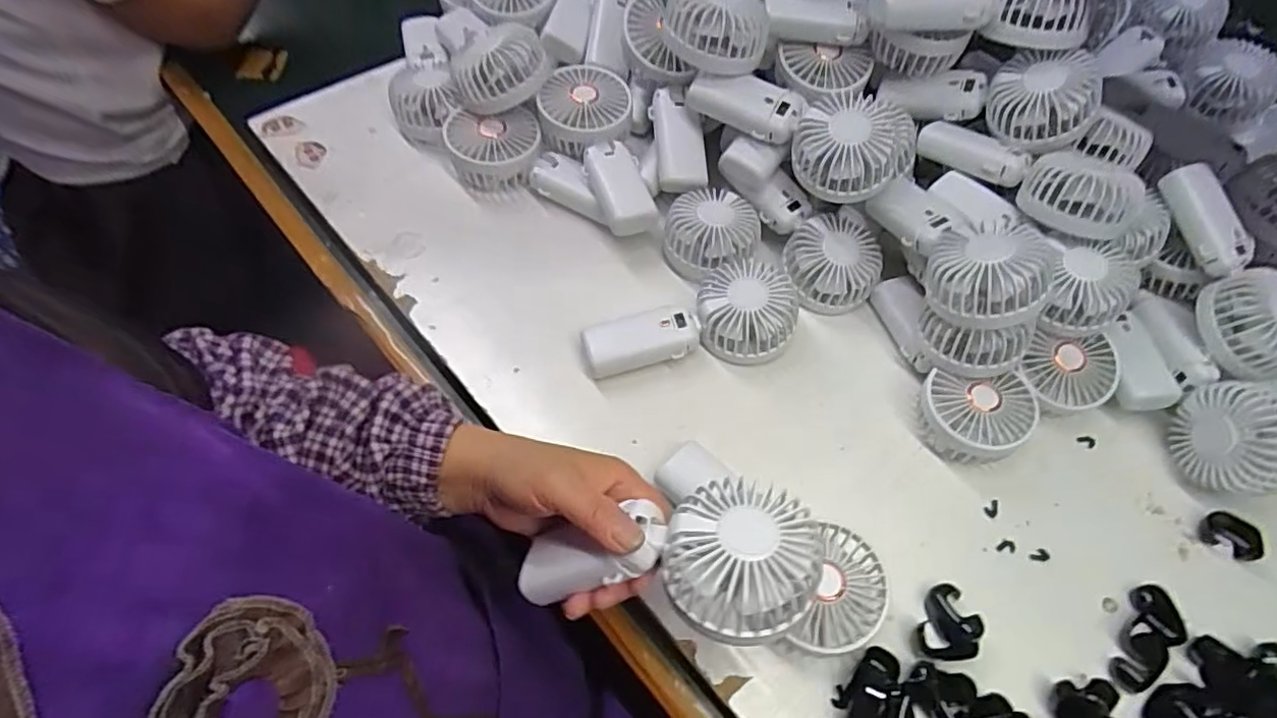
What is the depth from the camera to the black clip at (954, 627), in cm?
43.7
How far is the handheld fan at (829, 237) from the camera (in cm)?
56.0
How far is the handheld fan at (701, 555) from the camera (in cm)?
34.4
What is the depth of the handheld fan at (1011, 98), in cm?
55.7
